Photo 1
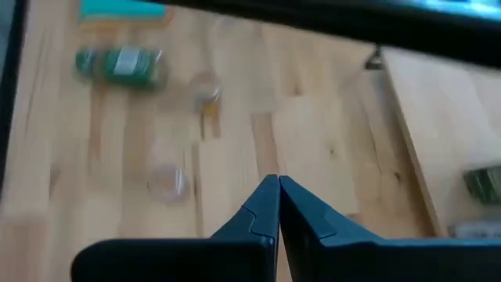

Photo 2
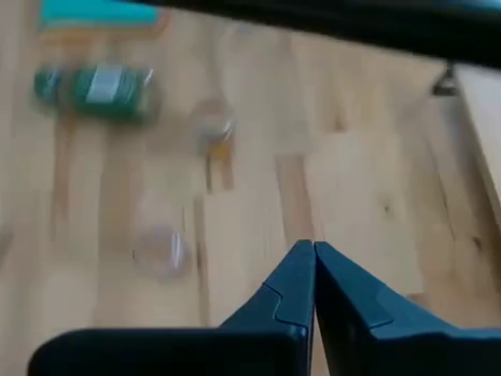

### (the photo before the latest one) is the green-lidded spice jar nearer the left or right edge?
left

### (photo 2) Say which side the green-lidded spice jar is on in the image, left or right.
left

